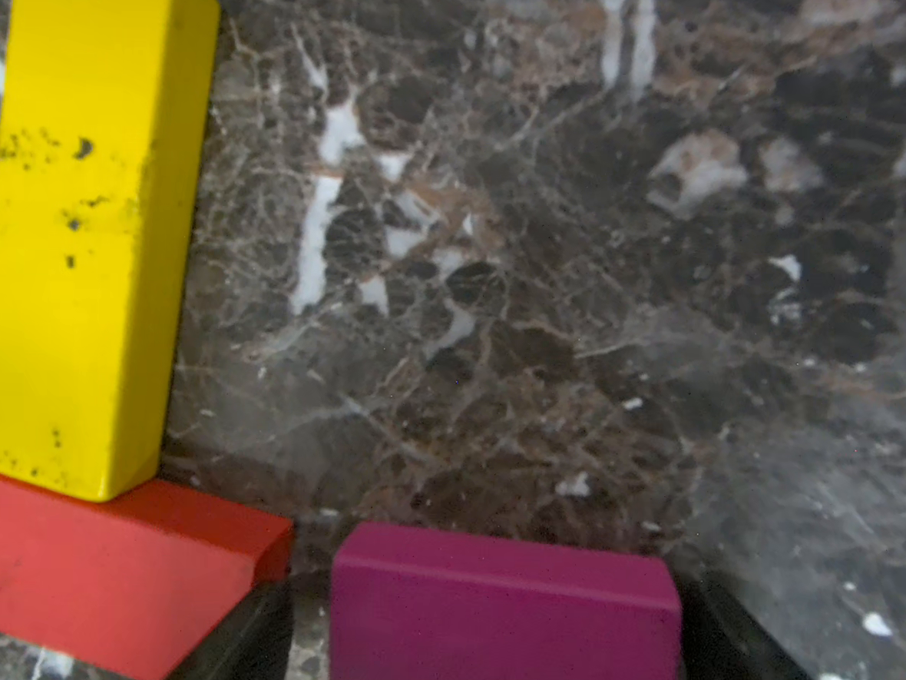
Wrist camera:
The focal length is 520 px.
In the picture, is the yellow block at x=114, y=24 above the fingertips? yes
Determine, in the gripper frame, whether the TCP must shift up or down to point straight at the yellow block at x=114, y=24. up
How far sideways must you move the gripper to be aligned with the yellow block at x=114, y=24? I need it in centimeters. left 6 cm
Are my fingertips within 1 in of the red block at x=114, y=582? no
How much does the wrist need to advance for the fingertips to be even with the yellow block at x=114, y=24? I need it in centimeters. 4 cm
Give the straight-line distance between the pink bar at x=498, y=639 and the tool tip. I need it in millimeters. 8 mm
